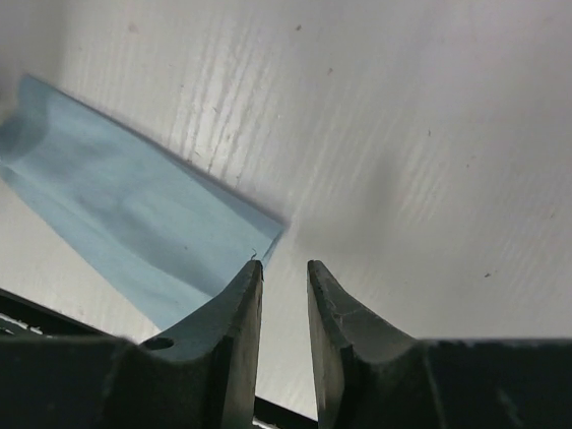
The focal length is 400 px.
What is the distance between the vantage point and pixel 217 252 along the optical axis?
0.613 ft

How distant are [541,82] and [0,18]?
8.85 inches

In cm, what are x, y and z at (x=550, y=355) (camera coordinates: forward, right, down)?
(3.3, 2.3, 1.2)

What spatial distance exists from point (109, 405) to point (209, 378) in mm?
18

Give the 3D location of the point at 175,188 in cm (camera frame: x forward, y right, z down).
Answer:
(18.2, -5.1, -1.2)

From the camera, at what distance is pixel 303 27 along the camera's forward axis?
0.15m

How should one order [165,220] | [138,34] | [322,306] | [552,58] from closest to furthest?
[322,306] → [552,58] → [138,34] → [165,220]

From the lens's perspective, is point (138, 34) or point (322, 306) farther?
point (138, 34)

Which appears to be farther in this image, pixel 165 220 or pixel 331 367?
pixel 165 220

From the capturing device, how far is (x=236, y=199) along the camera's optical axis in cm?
17.8

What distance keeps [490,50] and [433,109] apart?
0.092 feet

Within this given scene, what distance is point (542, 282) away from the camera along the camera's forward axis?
0.16 metres

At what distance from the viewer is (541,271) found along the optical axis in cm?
16.4

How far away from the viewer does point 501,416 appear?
0.03 m

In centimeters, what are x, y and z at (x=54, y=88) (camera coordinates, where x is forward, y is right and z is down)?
(17.9, -10.4, -5.7)

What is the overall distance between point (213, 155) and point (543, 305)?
6.16 inches

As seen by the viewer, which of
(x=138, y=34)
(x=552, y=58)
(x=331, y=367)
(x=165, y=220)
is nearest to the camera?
(x=331, y=367)

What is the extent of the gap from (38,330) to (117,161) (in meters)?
0.11

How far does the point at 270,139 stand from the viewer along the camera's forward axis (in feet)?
0.55

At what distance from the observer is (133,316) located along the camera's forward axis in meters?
0.20

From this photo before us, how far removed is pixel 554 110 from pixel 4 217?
25.4 centimetres

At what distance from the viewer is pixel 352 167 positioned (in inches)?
6.54

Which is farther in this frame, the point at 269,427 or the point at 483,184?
the point at 269,427
